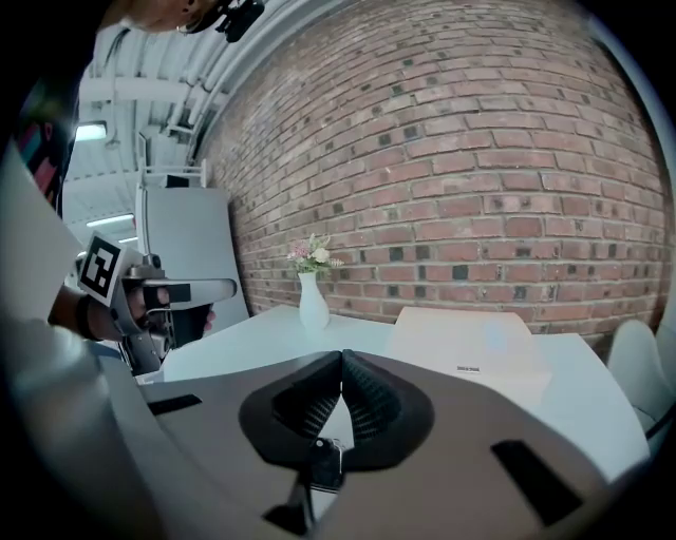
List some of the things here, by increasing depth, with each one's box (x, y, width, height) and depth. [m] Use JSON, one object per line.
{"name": "flower bouquet", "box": [287, 234, 56, 40], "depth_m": 0.473}
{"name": "white vase", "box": [299, 272, 31, 58], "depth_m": 0.526}

